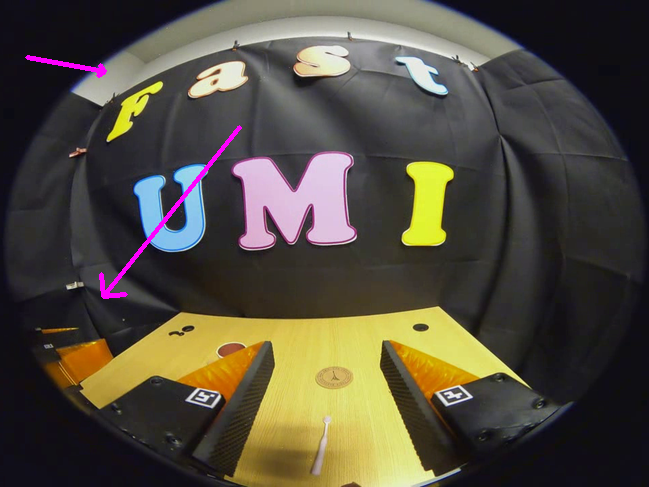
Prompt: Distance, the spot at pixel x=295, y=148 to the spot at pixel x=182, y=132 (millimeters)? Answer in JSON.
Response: {"estimate_mm": 397}

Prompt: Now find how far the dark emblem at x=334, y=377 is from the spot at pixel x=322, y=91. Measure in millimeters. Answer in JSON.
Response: {"estimate_mm": 900}

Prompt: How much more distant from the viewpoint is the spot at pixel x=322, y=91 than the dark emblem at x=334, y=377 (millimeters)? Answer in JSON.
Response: {"estimate_mm": 107}

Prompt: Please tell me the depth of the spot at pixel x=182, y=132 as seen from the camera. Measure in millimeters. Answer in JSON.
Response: {"estimate_mm": 510}

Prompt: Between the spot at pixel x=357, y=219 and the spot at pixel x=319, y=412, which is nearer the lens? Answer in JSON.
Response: {"estimate": "spot at pixel x=319, y=412"}

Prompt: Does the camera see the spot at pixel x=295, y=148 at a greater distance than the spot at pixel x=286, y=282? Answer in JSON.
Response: {"estimate": false}

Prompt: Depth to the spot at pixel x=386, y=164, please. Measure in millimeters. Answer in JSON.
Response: {"estimate_mm": 599}

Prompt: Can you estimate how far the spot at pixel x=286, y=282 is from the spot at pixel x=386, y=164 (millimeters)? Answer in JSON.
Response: {"estimate_mm": 526}

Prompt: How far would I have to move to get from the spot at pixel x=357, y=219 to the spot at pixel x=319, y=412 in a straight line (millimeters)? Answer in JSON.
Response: {"estimate_mm": 577}

